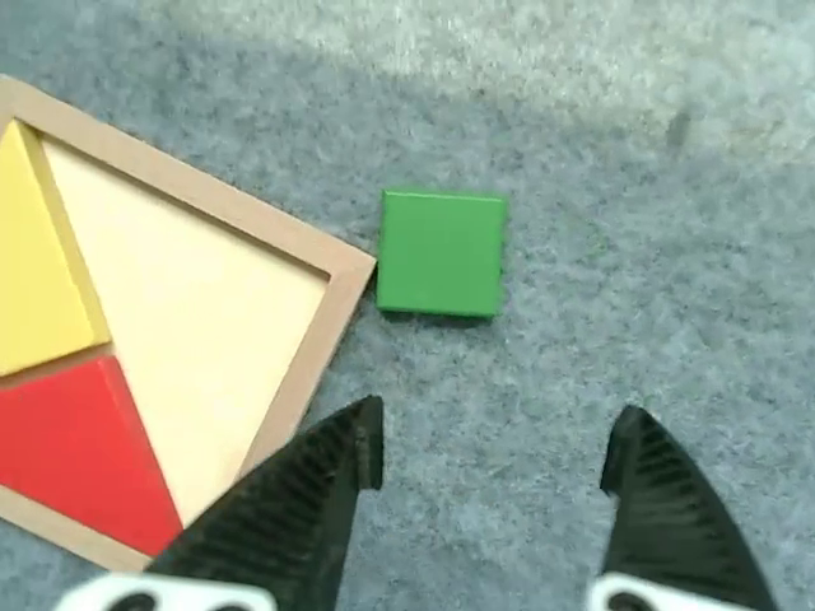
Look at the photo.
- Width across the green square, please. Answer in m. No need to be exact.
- About 0.04 m.
